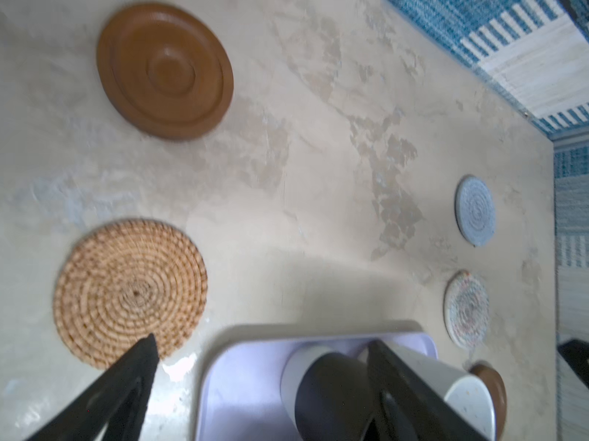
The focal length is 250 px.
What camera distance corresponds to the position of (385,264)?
33.4 centimetres

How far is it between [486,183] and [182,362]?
53.9 cm

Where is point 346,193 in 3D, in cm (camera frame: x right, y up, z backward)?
(5.8, 3.0, -30.4)

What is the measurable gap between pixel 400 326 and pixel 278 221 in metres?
0.216

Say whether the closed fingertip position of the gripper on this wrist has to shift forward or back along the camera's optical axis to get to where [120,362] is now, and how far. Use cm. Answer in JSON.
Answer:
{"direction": "back", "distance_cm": 2.2}

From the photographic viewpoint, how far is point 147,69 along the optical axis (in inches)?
7.33

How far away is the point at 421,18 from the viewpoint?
0.432 meters

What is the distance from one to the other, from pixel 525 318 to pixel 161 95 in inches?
26.73

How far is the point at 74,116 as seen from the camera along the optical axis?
164mm

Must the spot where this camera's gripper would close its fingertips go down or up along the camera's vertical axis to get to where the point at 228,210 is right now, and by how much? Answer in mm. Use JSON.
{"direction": "up", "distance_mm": 58}

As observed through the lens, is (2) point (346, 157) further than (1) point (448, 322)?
No

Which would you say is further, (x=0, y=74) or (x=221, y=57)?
(x=221, y=57)

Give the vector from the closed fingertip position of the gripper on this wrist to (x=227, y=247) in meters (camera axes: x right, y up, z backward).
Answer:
(-0.050, 0.025, -0.129)

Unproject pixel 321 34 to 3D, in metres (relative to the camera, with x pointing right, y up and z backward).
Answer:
(0.031, 0.211, -0.299)

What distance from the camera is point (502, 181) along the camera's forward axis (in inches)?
20.20

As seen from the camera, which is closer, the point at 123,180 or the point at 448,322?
the point at 123,180

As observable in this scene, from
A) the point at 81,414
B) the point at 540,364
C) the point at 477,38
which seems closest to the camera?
the point at 81,414

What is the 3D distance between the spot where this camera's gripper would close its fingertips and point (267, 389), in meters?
0.174

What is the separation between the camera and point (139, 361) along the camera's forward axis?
77 mm

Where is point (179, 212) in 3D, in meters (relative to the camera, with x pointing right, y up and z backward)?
(-0.101, 0.007, -0.202)

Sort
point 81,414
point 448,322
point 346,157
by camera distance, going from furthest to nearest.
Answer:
1. point 448,322
2. point 346,157
3. point 81,414

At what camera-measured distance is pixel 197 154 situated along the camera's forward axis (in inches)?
8.37

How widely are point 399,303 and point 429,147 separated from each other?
0.220 m

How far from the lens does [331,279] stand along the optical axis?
28.7 cm

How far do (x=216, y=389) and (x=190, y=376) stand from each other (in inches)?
1.02

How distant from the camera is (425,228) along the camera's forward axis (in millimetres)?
381

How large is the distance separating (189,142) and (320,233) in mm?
162
